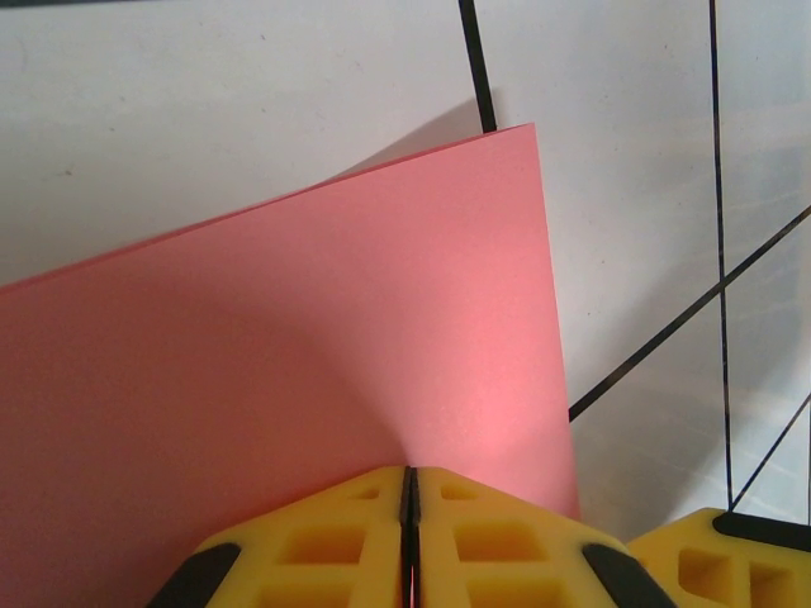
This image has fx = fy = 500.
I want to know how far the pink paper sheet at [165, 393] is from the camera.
6 cm

